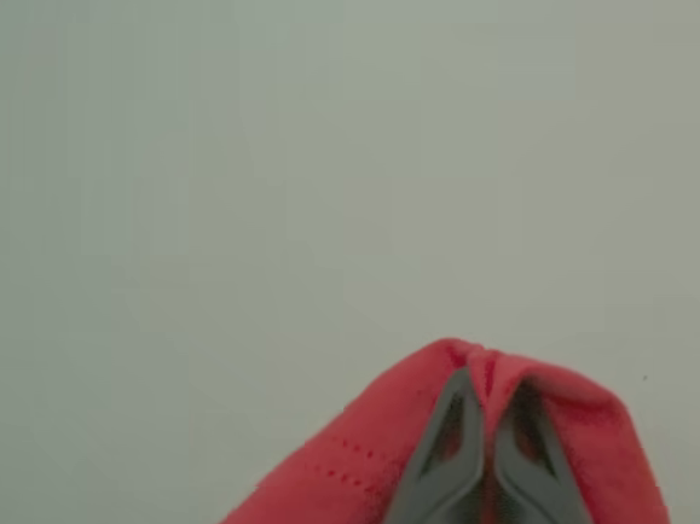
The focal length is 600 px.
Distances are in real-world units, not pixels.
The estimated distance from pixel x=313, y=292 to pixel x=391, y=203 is 8.5 centimeters.
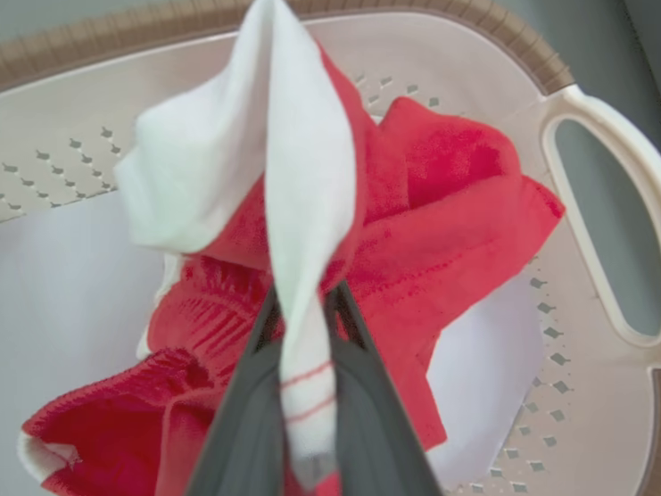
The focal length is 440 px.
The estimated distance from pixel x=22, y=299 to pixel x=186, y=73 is 13.4 centimeters.
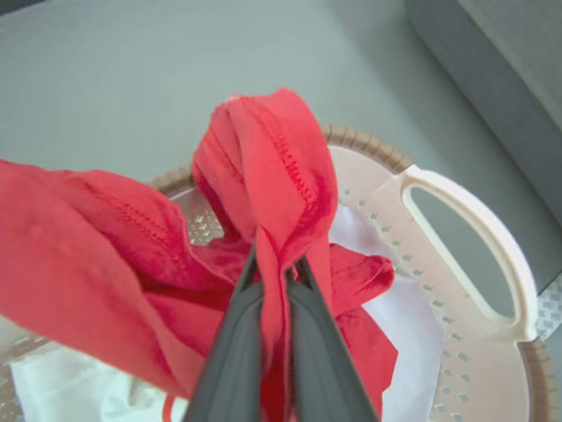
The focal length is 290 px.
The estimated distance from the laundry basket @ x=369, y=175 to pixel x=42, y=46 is 40.8 centimeters.
